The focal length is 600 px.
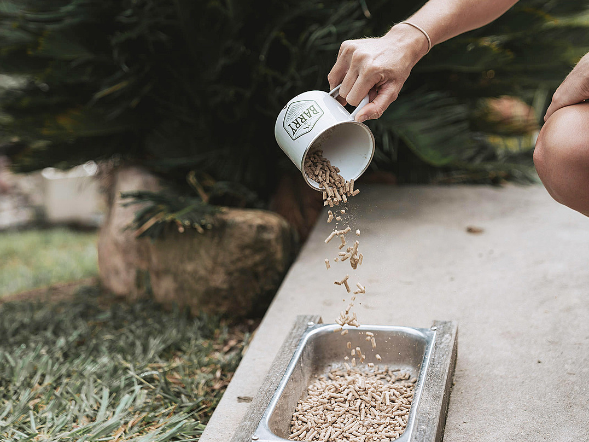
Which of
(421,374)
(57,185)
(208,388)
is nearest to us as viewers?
(421,374)

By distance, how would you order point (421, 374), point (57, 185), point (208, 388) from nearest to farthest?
point (421, 374), point (208, 388), point (57, 185)

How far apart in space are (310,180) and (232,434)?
609 mm

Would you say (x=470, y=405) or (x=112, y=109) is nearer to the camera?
(x=470, y=405)

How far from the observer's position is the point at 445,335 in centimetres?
150

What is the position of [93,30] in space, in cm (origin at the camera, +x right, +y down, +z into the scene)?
(-82, -78, 244)

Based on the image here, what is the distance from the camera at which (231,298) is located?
85.5 inches

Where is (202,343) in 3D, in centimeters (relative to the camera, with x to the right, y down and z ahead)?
(-30, 39, 193)

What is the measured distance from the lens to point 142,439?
4.53 feet

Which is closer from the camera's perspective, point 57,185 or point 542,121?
point 542,121

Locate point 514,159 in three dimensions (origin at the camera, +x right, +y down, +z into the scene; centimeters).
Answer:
(109, -30, 292)

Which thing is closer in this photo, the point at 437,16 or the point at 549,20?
the point at 437,16

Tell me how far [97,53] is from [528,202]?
193 cm

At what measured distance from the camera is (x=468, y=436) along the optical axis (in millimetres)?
1287

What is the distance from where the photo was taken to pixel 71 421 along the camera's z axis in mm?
1471

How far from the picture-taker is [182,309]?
7.26 ft

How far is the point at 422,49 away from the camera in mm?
1314

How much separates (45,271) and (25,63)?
1.29 m

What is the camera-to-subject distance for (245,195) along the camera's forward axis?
242 cm

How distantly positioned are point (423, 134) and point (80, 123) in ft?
4.52

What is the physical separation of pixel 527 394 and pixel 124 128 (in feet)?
6.15

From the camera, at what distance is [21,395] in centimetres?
157

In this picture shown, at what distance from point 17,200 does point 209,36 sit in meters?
4.87
